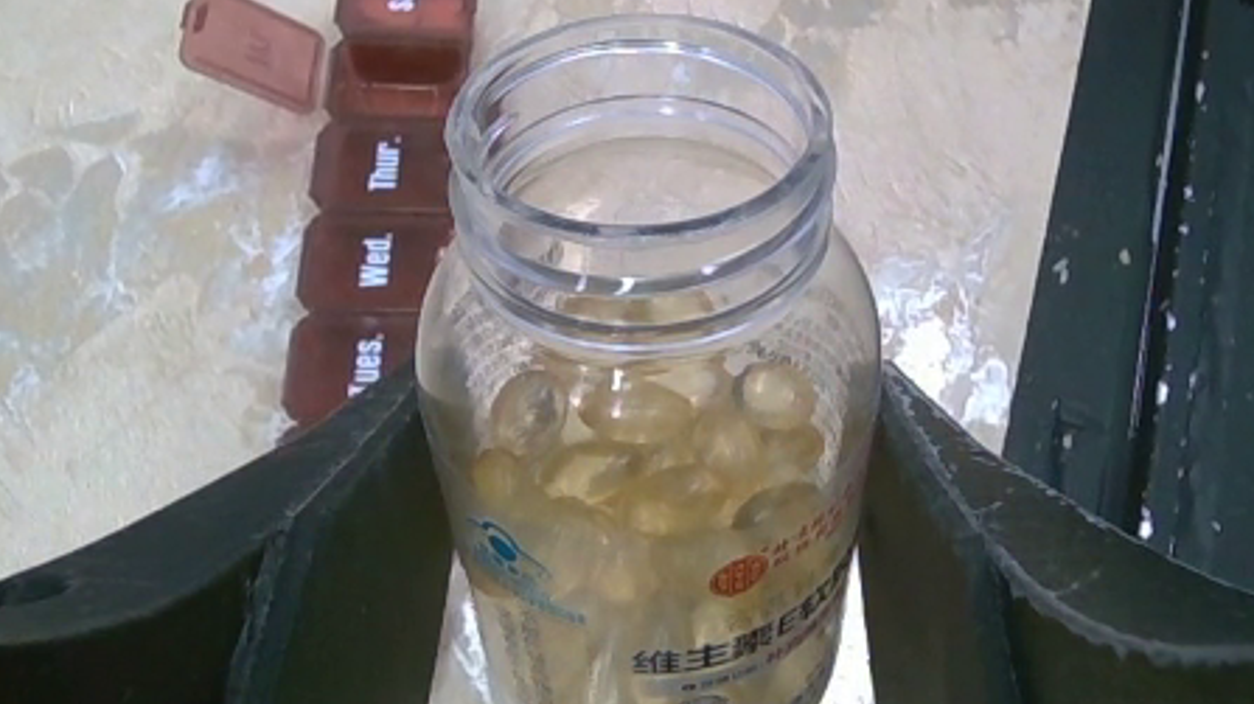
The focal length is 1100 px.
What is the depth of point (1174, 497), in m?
0.305
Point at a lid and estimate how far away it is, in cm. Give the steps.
Pixel: (242, 43)
Endpoints: (184, 18), (318, 74)
Span in the image = √((318 - 184)² + (74 - 18)²) = 145 px
Physical span ≈ 3.7 cm
Distance from the camera = focal length × physical span / span in the image = 1100 × 3.7 / 145 = 28.1 cm
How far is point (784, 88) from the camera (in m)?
0.106
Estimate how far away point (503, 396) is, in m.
0.103
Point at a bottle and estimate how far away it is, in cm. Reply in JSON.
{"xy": [649, 349], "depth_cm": 9.7}
